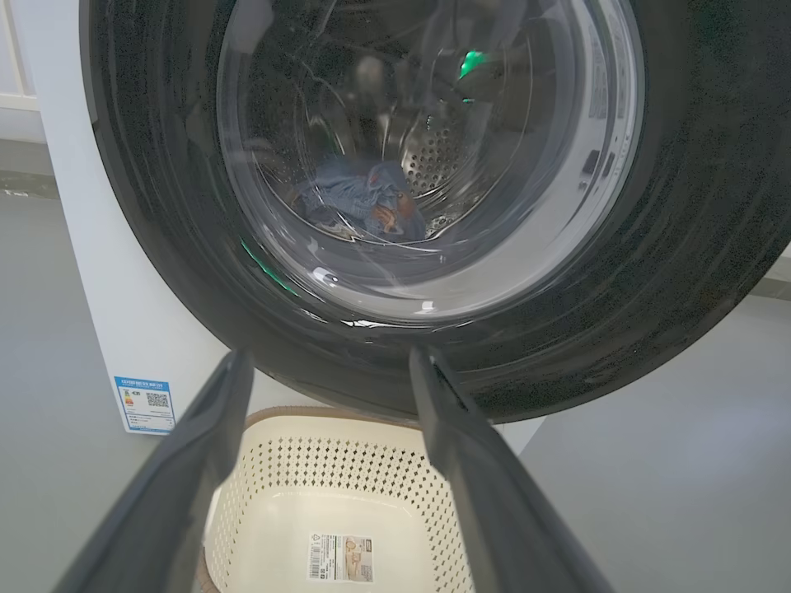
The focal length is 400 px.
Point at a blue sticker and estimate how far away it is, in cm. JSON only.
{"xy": [146, 403], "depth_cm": 48.7}
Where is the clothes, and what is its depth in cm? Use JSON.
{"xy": [365, 193], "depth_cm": 43.3}
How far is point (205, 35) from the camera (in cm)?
26.7
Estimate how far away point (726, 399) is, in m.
0.76
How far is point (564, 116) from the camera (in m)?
0.33
